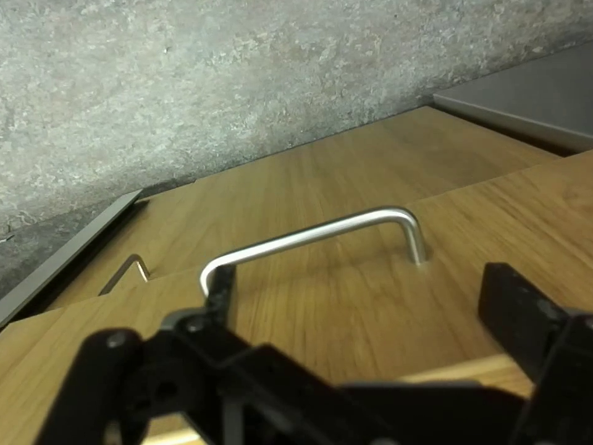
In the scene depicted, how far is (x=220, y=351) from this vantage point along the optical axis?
0.103m

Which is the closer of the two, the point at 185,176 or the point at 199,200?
the point at 199,200

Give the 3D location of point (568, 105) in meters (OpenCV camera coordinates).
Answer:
(0.295, -0.127, 0.515)

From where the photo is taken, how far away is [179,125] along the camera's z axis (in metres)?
0.964

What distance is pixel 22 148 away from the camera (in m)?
0.986

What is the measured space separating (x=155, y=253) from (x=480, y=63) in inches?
28.73

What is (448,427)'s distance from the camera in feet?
0.283

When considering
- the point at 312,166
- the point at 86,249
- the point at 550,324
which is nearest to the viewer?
the point at 550,324

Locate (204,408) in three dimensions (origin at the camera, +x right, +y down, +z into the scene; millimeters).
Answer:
(-23, 47, 114)

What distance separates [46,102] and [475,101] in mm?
847

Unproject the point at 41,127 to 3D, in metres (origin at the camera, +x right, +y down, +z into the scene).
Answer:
(-0.564, -0.211, 0.966)

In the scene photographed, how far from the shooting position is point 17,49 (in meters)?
0.908

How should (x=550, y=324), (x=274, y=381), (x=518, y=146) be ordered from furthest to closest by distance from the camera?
(x=518, y=146) → (x=550, y=324) → (x=274, y=381)

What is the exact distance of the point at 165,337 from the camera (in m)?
0.115

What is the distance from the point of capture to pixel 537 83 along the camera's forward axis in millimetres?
643

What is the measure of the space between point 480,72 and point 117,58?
728 millimetres

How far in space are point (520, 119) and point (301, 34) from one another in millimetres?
509

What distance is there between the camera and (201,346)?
106 millimetres

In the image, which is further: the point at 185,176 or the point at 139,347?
the point at 185,176

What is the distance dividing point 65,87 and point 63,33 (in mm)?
108

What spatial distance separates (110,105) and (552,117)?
0.819m

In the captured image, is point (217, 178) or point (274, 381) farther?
point (217, 178)

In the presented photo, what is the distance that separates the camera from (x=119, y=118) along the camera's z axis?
95.8 centimetres
